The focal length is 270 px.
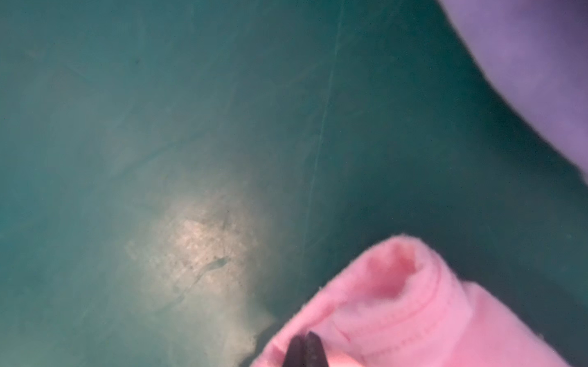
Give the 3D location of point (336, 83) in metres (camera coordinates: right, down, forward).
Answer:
(0.012, -0.027, 0.076)

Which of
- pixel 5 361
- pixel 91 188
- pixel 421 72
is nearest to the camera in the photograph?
pixel 421 72

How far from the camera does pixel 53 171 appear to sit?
0.316 ft

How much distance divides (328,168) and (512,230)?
0.057 meters

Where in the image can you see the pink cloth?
[426, 321]

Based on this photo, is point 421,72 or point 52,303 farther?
point 52,303

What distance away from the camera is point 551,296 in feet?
0.268

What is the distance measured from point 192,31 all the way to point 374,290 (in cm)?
9.0

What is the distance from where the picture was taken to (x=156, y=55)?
8.2cm

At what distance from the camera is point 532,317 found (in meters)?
0.084

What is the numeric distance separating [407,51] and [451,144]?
27mm

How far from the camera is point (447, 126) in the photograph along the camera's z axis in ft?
0.245

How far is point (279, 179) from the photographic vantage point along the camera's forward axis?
86 mm

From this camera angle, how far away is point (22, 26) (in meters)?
0.086

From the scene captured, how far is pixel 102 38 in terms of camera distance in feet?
0.273

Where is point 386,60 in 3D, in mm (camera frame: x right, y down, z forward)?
(25, -32, 73)

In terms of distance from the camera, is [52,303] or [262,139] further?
[52,303]

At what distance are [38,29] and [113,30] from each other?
25 millimetres
